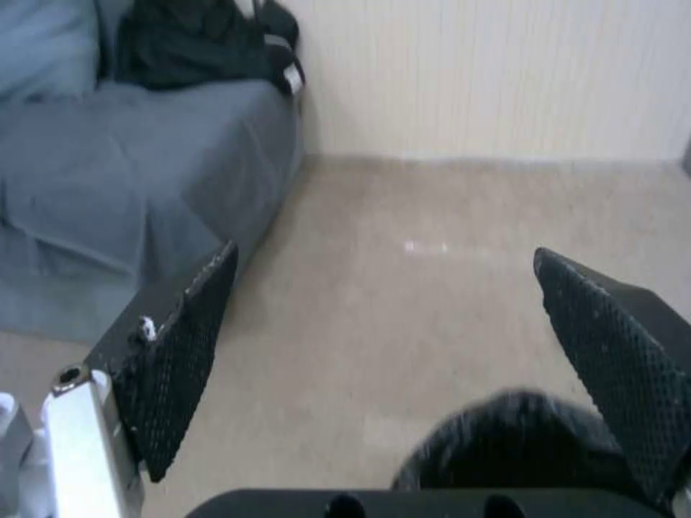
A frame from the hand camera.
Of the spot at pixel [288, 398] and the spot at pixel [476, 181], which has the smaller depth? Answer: spot at pixel [288, 398]
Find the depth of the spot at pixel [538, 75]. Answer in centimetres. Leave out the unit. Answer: 104.5
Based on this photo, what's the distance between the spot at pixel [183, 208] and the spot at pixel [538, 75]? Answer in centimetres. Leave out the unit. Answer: 102.3
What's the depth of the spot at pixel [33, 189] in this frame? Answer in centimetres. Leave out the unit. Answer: 58.8
